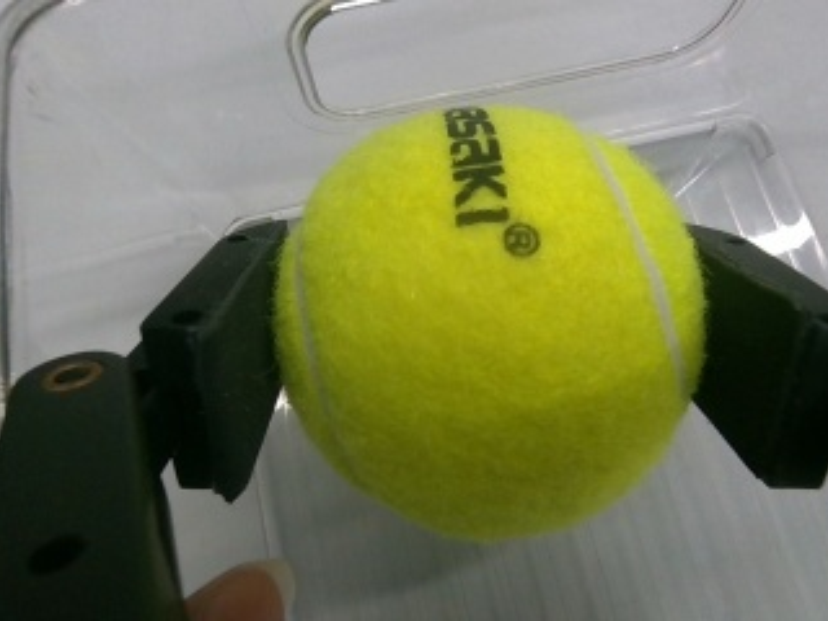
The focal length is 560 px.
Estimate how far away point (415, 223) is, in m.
0.078
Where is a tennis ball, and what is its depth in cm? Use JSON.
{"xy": [490, 304], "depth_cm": 7.3}
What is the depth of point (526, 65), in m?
0.160
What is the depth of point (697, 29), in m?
0.164
